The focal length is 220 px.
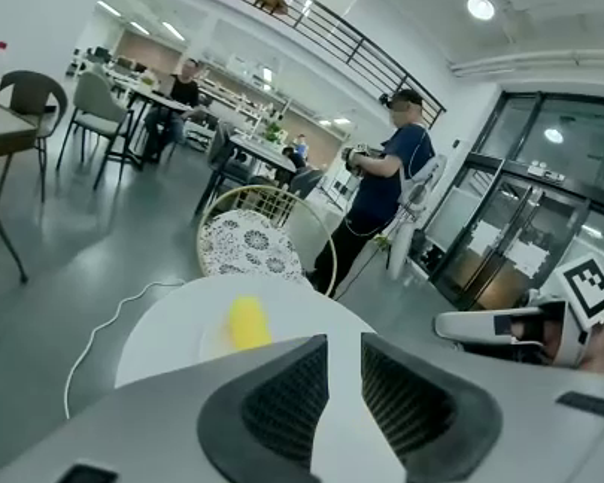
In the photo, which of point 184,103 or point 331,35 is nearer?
point 184,103

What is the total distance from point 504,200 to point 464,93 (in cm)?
298.9

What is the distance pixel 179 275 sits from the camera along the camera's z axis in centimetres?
132.1

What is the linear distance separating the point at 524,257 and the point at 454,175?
7.233 ft

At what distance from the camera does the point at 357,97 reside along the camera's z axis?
13.282ft

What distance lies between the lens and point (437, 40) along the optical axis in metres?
3.209

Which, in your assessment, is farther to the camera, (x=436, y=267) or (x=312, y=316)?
(x=436, y=267)

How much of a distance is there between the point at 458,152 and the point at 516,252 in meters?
2.325

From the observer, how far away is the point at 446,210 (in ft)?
12.753

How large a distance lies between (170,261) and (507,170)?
4762 mm

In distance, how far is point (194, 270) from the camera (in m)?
1.411

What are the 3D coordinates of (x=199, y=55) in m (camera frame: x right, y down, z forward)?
(-2.053, -3.381, 3.355)

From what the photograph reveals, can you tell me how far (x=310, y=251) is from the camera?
2.563m

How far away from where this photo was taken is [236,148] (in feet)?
5.958

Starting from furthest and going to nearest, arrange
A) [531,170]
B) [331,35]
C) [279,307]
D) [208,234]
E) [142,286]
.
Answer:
[331,35] > [531,170] > [142,286] > [208,234] > [279,307]

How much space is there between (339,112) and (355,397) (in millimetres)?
5356

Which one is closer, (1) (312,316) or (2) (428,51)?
(1) (312,316)

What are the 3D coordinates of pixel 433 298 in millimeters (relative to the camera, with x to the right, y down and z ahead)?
(1950, 903, 3011)

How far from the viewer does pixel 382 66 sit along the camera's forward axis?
12.050 feet

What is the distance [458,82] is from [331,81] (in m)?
3.169

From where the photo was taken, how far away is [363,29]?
3230 millimetres

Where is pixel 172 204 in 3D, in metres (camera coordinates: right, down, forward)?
(-1.170, -0.312, 1.926)

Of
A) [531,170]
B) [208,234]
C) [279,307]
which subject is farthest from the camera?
[531,170]
